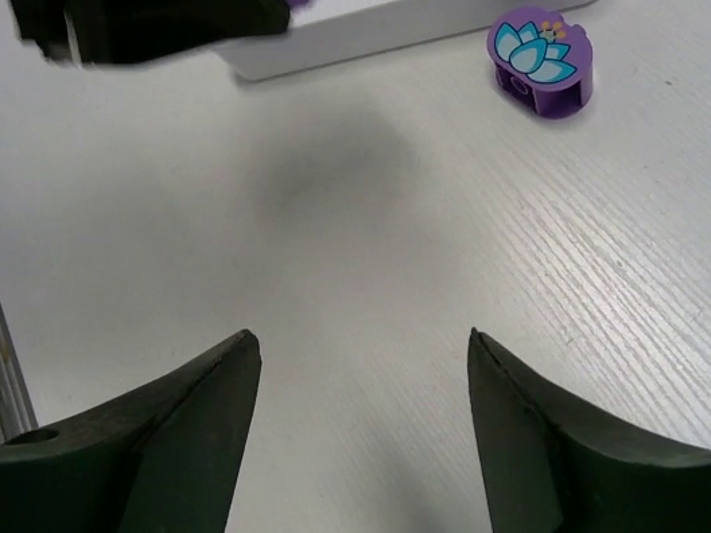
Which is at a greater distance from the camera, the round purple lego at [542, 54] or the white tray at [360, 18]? The white tray is the farther one.
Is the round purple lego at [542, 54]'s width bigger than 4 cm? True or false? true
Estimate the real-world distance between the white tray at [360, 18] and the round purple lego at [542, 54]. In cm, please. About 11.8 cm apart.
